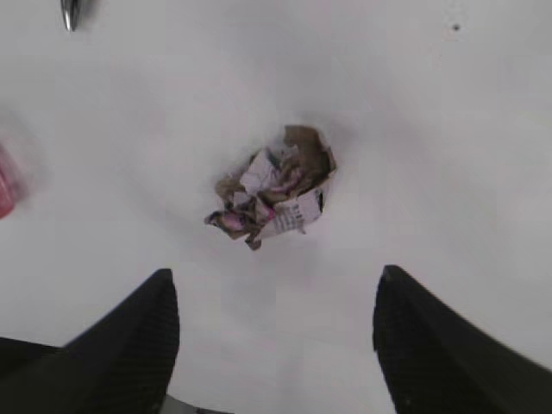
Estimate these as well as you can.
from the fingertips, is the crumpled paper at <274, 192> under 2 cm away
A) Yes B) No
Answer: B)
